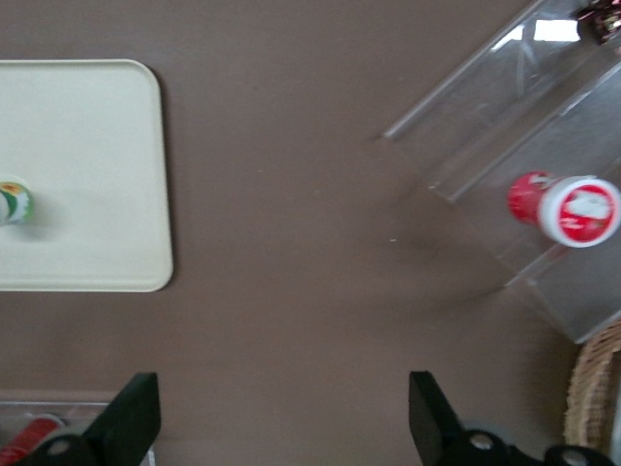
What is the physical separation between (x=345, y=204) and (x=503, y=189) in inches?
6.71

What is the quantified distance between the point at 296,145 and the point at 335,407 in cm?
34.1

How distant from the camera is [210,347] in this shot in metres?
0.543

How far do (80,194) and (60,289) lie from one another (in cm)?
12.5

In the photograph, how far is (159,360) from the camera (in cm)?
54.9

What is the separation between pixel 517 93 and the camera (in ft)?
1.522

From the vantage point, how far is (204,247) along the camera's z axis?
0.514 metres

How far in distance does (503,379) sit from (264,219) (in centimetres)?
36.6

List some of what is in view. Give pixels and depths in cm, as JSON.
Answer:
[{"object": "tray", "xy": [86, 162], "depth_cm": 49.1}]

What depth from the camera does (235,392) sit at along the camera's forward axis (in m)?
0.558

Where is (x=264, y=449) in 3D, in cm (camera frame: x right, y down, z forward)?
(-6.3, 29.4, 57.7)

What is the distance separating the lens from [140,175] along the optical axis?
49.3 centimetres

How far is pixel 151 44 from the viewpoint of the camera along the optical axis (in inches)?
18.21

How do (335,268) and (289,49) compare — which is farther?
(335,268)

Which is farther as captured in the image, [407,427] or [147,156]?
[407,427]

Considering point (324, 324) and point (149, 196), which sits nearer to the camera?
point (149, 196)

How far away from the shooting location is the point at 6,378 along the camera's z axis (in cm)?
55.8

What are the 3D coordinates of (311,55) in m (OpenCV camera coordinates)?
(0.001, -0.193, 0.462)
